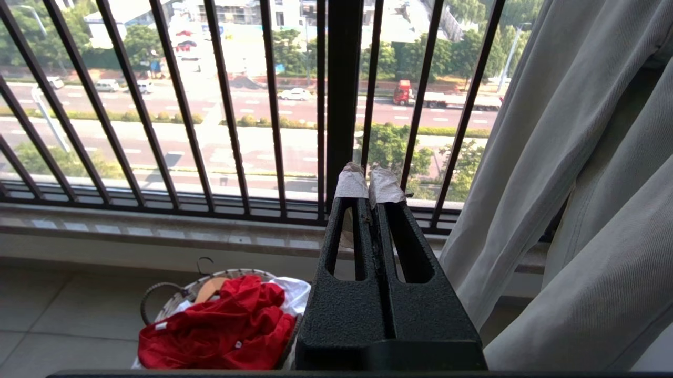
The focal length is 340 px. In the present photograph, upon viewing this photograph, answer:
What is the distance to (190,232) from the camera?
4.016 feet

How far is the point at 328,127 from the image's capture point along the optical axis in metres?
0.753

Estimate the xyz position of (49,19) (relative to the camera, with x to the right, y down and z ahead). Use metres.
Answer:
(-0.736, -0.437, 0.879)

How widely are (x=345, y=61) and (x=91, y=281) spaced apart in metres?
1.395

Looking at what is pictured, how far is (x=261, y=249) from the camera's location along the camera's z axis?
1178 mm

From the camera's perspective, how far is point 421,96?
907mm

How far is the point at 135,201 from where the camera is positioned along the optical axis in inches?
49.61

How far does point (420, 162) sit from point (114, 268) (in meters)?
1.292

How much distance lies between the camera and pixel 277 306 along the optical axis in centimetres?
76.4

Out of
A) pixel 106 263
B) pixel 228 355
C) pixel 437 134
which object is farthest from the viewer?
pixel 106 263

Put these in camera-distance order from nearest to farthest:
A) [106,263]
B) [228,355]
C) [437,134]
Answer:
[228,355] → [437,134] → [106,263]

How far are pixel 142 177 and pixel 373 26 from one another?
3.205 feet

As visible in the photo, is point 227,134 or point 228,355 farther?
point 227,134

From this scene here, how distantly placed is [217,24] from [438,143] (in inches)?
26.60

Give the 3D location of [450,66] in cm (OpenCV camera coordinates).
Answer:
(28.7, -30.5, 84.9)

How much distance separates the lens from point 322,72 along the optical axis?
887mm

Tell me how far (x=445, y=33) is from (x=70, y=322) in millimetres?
1579

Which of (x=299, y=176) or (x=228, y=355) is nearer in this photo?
(x=228, y=355)

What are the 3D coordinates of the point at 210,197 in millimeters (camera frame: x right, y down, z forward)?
(-440, 29, 1196)

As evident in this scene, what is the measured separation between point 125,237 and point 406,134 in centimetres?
104.7

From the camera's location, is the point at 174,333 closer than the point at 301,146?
Yes

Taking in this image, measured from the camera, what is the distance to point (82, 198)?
1.273 meters

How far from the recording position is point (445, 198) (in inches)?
43.52
